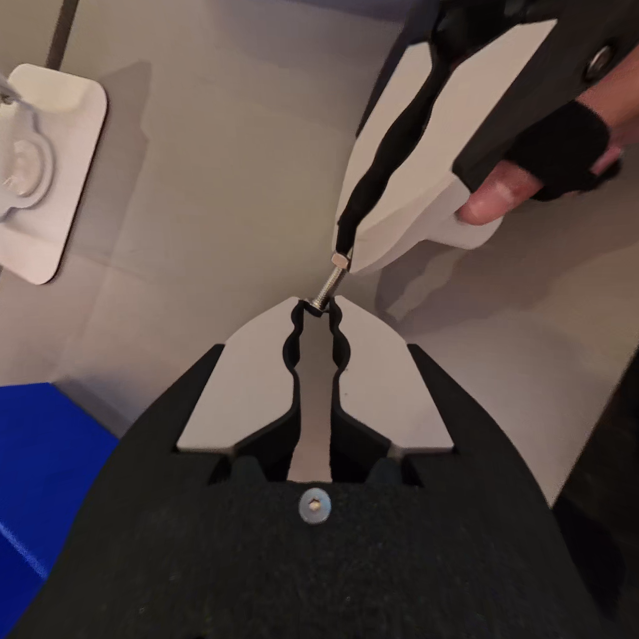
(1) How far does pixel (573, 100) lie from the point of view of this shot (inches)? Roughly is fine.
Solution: 3 inches
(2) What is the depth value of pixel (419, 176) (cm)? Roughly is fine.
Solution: 10 centimetres
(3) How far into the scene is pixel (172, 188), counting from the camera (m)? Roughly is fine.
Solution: 0.26 metres
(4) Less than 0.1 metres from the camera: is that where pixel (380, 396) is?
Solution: yes
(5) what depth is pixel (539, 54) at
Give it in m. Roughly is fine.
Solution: 0.07 metres
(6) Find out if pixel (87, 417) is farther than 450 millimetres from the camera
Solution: no
